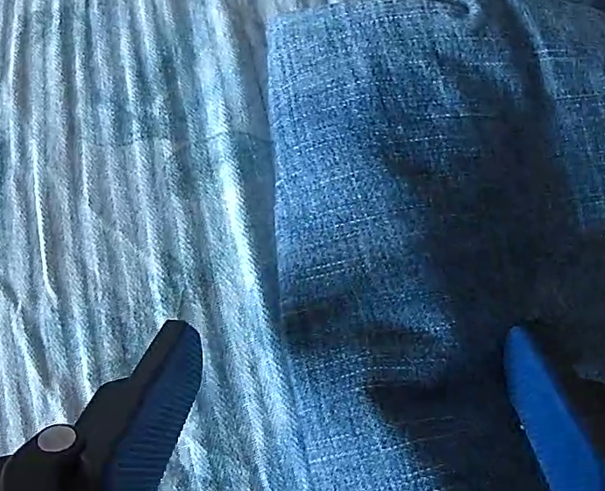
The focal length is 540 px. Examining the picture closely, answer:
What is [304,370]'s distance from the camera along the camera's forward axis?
0.122 metres

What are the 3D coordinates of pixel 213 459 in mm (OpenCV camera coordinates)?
(-23, 54, 128)

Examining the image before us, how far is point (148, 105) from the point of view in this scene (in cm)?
15.9

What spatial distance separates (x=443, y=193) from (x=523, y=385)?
0.156 ft

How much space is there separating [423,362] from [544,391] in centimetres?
2.8

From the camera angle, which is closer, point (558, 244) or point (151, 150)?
point (558, 244)

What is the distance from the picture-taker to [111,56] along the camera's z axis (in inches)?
6.49

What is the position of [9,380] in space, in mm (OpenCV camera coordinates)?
(-81, 39, 132)

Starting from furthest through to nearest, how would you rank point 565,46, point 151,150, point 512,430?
point 151,150 → point 565,46 → point 512,430

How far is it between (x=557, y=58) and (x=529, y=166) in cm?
3.5

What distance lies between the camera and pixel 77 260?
143 millimetres

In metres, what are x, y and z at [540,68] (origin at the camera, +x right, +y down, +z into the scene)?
(0.064, -0.047, 0.130)

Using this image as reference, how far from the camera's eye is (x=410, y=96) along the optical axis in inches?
5.06

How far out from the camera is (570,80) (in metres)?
0.129

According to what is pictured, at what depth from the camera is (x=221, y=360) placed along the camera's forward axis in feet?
0.447

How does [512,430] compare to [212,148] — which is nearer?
[512,430]

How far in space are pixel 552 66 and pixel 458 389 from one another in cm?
8.9

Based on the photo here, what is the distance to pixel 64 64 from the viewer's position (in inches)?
6.44

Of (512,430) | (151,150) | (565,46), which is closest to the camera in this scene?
(512,430)

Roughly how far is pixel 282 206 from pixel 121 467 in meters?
0.079

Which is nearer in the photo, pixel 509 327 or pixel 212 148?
pixel 509 327

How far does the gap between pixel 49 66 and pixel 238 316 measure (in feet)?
0.351

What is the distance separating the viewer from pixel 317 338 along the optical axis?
12.2 centimetres
